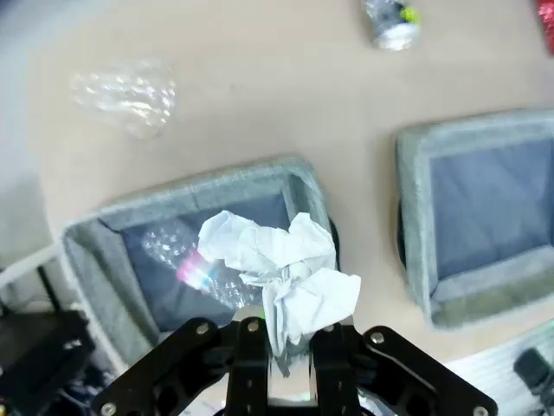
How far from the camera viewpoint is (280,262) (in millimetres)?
115

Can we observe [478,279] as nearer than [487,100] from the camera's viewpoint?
No

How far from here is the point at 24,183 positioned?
4.304ft

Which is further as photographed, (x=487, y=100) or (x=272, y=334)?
(x=487, y=100)

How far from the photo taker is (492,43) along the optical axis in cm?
28.1

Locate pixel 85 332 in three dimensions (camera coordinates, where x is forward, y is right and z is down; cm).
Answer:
(136.1, -104.2, 63.6)

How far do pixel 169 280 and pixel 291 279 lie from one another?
309mm

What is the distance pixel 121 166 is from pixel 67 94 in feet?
0.45

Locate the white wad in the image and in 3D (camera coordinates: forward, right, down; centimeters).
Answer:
(275, 265), at (11.6, -0.2, 2.0)

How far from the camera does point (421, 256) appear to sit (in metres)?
0.27

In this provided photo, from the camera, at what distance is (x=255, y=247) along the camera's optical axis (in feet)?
0.39

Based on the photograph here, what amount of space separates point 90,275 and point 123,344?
0.10m

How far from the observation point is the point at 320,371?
0.280 feet

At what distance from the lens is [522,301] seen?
0.29 metres

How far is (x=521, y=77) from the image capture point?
28.6 cm

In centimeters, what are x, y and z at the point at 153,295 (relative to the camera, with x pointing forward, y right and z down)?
(38.5, -16.9, 10.9)

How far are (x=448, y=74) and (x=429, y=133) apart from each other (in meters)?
0.12

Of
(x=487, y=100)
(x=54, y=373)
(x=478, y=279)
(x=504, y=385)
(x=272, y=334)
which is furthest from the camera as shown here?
(x=54, y=373)
